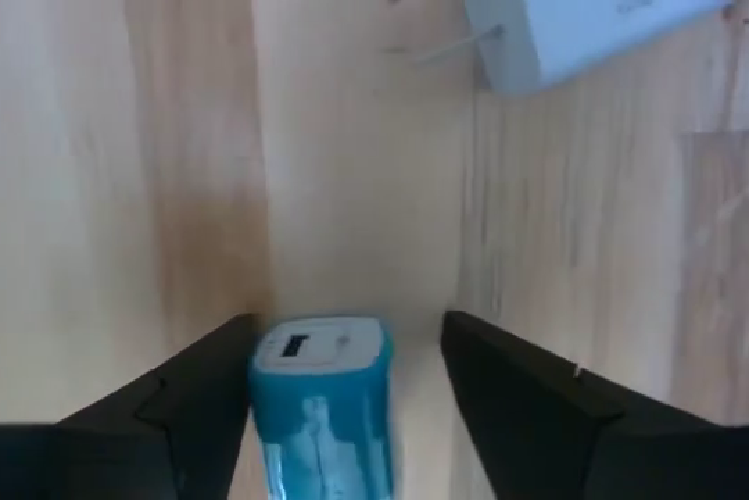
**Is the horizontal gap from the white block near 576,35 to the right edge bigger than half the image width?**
no

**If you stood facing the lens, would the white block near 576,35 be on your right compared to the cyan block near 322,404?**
no

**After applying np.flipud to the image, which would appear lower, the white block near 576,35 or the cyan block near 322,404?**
the white block

